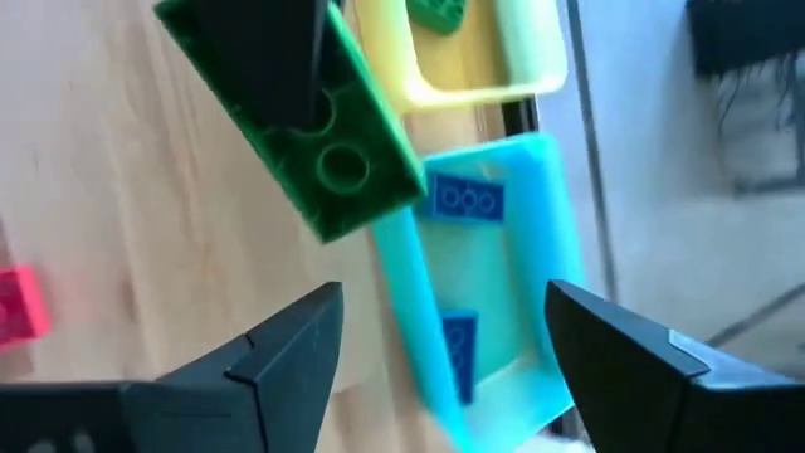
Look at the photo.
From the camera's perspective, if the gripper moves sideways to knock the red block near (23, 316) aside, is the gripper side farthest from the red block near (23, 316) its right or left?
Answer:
right
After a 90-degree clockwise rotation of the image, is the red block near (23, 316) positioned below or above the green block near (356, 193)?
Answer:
above
